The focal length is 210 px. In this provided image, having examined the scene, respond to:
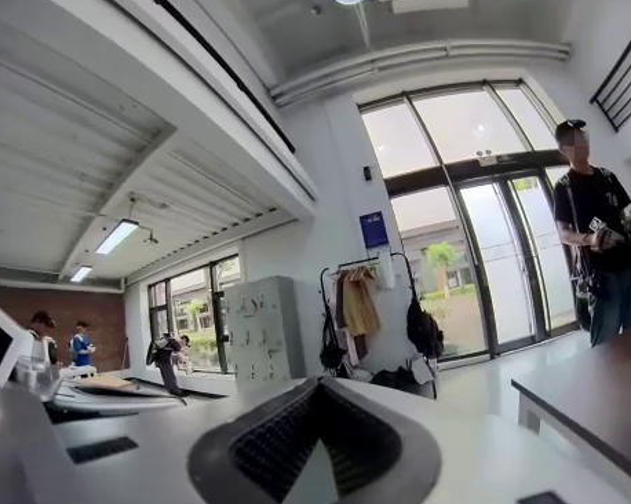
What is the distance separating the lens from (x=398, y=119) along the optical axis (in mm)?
3029

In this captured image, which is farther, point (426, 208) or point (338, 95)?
point (338, 95)

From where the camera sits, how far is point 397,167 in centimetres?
288.7

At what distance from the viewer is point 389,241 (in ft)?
8.121

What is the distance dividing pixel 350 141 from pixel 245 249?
7.686ft

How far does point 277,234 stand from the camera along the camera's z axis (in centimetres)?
308.4

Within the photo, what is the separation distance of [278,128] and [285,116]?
3.546 ft

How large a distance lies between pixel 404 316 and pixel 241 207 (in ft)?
8.325

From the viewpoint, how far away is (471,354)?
2.061 m

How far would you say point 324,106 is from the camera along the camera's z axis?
3.297 metres

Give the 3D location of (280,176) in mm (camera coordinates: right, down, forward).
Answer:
(-360, -776, 2085)

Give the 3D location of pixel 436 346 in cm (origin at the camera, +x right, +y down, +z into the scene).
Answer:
(117.7, 89.8, 171.2)

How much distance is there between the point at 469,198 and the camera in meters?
2.477

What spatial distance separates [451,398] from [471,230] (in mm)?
2069

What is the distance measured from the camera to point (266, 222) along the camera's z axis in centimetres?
307.1

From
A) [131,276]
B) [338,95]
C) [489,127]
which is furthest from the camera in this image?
[131,276]

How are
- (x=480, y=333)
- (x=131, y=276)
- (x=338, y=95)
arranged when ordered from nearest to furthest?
1. (x=480, y=333)
2. (x=338, y=95)
3. (x=131, y=276)

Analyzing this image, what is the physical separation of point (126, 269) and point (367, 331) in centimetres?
552.2

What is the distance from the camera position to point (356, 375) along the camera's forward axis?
6.231 ft

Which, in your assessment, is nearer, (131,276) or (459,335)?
(459,335)

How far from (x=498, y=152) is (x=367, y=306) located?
9.984 feet

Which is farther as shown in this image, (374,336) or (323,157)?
(323,157)

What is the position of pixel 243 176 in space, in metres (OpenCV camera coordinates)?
(-0.806, -0.850, 2.225)
